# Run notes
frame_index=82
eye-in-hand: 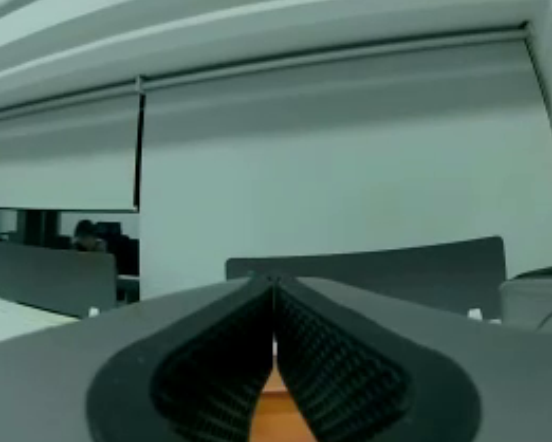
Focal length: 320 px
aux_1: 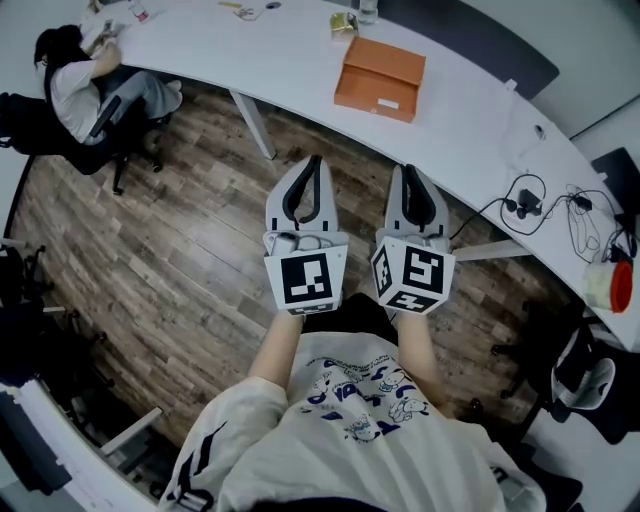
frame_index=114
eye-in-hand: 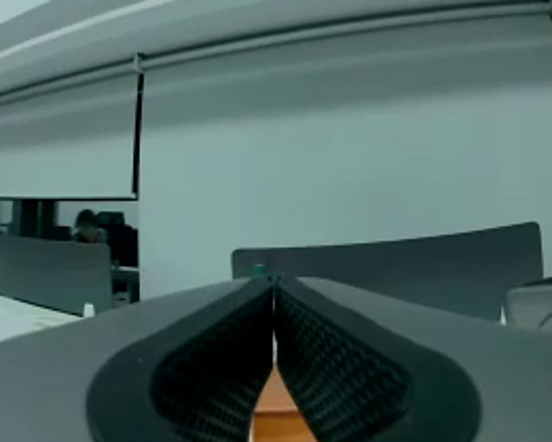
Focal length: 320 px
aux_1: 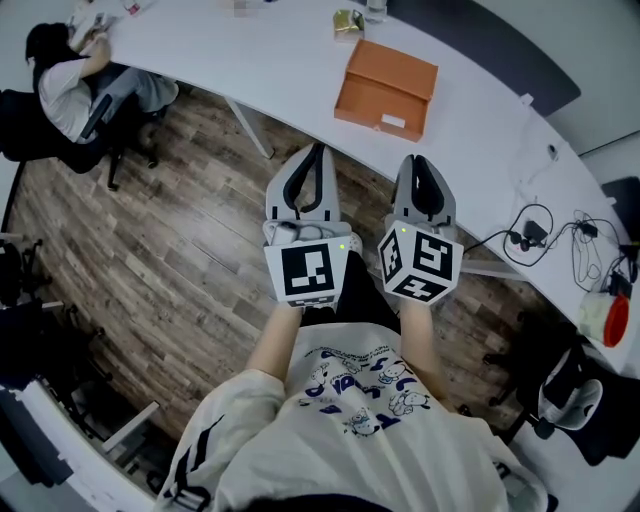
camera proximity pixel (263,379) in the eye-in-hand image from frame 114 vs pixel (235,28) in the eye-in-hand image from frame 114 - pixel (263,379) in the eye-in-hand image from frame 114
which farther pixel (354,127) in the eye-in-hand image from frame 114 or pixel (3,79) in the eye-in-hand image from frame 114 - pixel (3,79) in the eye-in-hand image from frame 114
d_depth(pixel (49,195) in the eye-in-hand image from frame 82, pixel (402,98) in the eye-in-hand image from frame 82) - 1.3 ft
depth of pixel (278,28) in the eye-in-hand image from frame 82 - 3.4 ft
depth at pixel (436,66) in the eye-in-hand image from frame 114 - 3.2 ft
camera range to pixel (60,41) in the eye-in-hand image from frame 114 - 3.7 ft
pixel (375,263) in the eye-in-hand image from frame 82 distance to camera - 3.1 ft
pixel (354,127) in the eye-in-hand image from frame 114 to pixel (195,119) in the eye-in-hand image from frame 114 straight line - 2.0 ft
